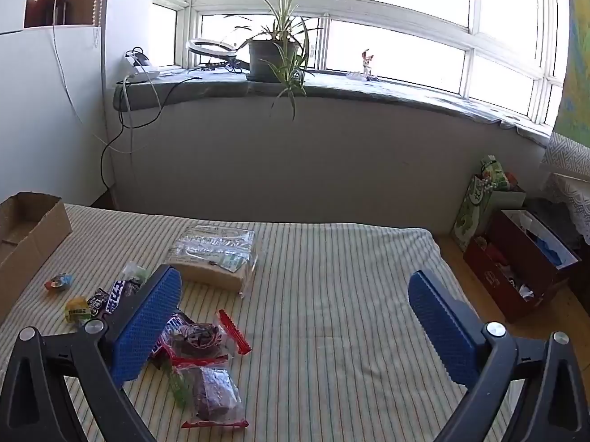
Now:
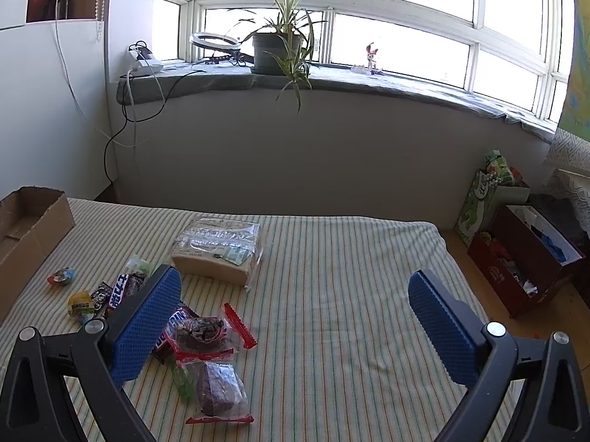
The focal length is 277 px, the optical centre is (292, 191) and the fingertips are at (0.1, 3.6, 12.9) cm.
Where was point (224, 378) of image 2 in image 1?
[220, 384]
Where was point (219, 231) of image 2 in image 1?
[214, 239]
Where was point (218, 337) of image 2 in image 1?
[213, 343]
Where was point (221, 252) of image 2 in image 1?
[216, 259]
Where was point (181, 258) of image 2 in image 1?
[177, 265]
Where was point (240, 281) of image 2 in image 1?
[235, 287]
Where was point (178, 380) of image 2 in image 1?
[174, 385]
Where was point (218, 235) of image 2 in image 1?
[213, 242]
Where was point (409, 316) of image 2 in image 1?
[403, 322]
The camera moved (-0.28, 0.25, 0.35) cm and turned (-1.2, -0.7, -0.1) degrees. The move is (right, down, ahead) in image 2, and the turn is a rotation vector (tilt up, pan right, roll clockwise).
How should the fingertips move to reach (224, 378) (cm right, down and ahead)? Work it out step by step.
In image 1: (220, 384)
Lens distortion: too large to triangulate
Depth by eye ≈ 18.1 cm
Right of the camera ≈ -5.5 cm
Down from the camera ≈ 15.2 cm
Offset = (right, down, depth) - fingertips = (-5.5, 15.2, 18.1) - (0.1, 3.6, 12.9) = (-5.6, 11.6, 5.2) cm
Between the fingers? no
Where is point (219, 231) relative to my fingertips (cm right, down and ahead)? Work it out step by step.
In image 1: (214, 239)
Lens distortion: small
Corrected for the turn = (214, 239) rotated by (1.2, 0.7, 0.1) degrees = (218, 233)
Parallax in y = 233 - 231 = 2 px, too small to triangulate
Depth by eye ≈ 34.2 cm
Right of the camera ≈ -9.4 cm
Down from the camera ≈ 5.2 cm
Offset = (right, down, depth) - fingertips = (-9.4, 5.2, 34.2) - (0.1, 3.6, 12.9) = (-9.5, 1.6, 21.3) cm
Between the fingers? no
